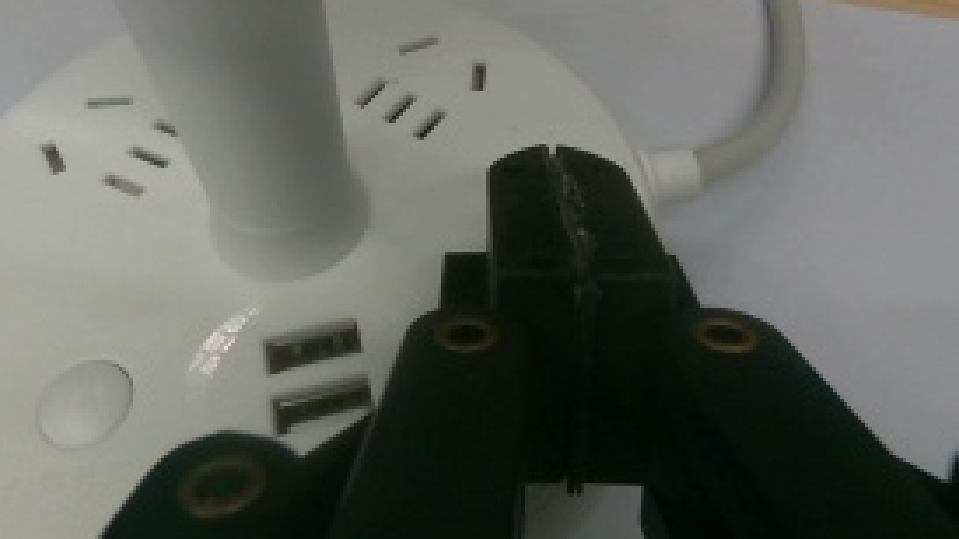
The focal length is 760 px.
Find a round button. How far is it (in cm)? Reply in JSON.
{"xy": [85, 397], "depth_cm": 10.2}
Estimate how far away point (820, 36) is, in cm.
19.1
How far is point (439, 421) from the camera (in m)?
0.06
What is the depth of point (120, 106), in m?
0.13
